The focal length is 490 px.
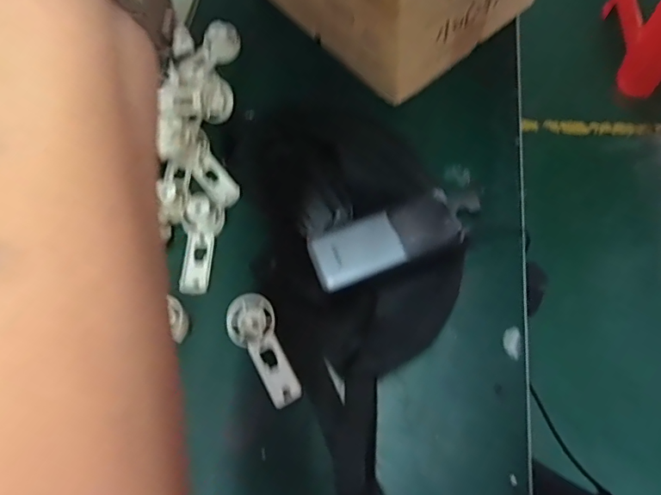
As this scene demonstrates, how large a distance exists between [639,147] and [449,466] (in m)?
1.29

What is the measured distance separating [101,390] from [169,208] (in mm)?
394

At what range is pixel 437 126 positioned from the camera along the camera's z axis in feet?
1.72

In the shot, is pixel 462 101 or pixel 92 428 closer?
pixel 92 428

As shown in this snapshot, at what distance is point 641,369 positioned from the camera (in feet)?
3.58

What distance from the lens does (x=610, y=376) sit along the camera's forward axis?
1.10 meters

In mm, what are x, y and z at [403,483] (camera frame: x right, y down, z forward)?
(59, 189, 391)

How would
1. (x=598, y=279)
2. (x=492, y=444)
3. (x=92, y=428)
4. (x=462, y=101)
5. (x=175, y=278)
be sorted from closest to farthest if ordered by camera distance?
(x=92, y=428), (x=492, y=444), (x=175, y=278), (x=462, y=101), (x=598, y=279)

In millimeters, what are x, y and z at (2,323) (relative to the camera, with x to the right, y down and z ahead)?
(-72, 17, 114)

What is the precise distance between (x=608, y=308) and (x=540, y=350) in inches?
7.90

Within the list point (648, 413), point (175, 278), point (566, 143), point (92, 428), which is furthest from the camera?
point (566, 143)

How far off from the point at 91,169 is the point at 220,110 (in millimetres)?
430

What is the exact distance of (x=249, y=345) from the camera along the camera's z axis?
427 millimetres

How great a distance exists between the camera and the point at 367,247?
0.42m

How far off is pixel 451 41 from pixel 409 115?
0.09 m

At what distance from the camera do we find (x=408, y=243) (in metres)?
0.41

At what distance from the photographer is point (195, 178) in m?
0.52

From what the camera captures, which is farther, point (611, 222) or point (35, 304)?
point (611, 222)

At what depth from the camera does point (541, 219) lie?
4.249 feet

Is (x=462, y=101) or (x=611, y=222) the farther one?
(x=611, y=222)

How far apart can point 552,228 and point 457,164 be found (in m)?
0.92

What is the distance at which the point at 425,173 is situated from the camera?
48.7cm

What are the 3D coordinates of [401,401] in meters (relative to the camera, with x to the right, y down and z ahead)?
(0.060, 0.130, 0.412)
